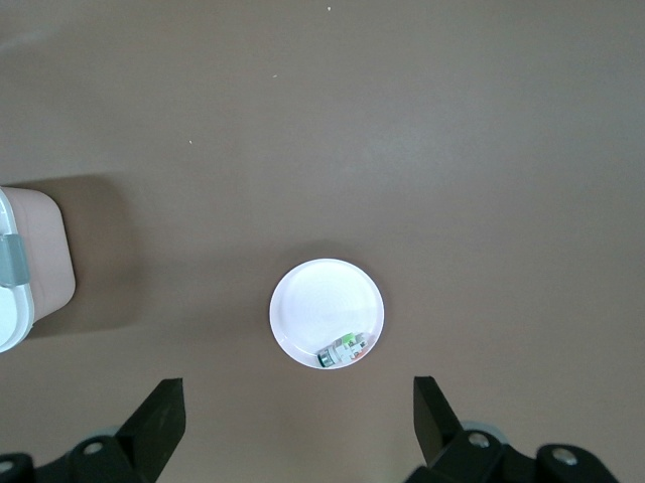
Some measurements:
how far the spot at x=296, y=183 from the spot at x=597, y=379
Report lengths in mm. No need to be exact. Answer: 601 mm
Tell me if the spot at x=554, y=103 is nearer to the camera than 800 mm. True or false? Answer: true
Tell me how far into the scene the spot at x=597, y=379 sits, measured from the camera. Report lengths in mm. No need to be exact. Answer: 651 mm
